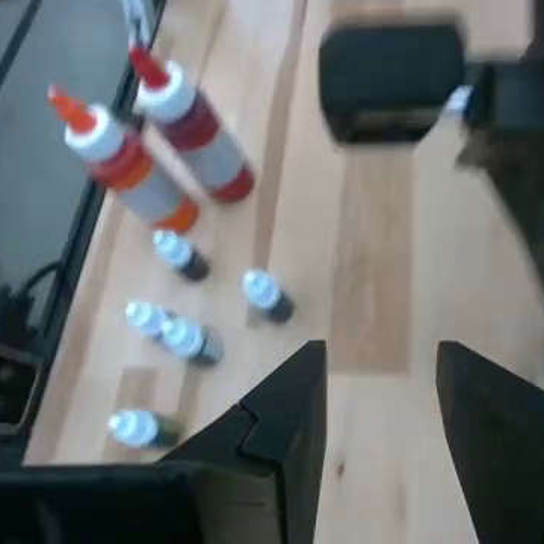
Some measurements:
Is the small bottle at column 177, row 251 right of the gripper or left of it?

left

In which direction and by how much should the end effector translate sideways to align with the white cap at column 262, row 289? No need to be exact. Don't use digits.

left by forty-nine millimetres

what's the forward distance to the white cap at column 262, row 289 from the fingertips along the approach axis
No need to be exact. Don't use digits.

one hundred forty-five millimetres

